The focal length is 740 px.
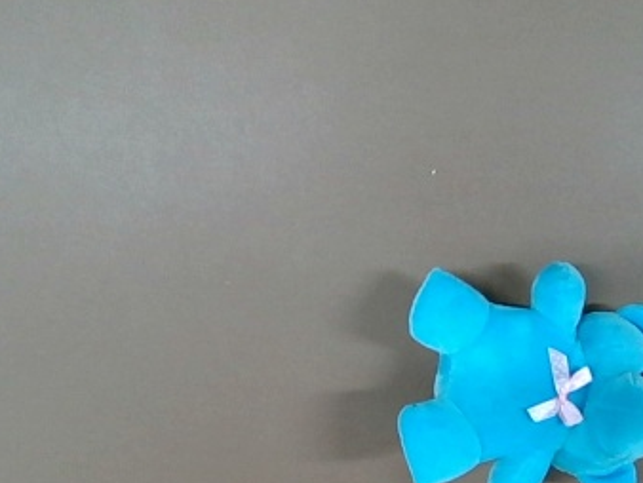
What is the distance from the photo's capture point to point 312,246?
546mm

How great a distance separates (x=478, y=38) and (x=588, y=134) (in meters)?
0.103

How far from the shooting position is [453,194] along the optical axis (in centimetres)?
53.5

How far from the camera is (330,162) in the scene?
540 millimetres

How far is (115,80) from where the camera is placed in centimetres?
54.4

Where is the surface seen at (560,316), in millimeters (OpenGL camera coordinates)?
(167, -53, -510)

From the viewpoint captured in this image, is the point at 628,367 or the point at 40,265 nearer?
the point at 628,367

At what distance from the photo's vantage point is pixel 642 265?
1.737 feet

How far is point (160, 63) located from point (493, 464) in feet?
1.252

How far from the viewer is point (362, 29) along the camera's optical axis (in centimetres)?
53.1

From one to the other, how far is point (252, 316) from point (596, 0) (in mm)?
330

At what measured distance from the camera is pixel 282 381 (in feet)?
1.821

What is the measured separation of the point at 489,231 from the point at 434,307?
0.242 feet

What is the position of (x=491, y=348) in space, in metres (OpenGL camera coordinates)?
(0.118, -0.075, -0.504)

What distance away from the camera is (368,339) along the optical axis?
54.9 centimetres

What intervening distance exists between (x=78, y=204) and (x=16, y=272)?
7.2 centimetres

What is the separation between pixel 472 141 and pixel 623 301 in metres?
0.165

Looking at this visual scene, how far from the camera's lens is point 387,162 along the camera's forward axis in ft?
1.761

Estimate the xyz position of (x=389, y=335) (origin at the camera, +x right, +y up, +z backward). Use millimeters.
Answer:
(51, -71, -553)
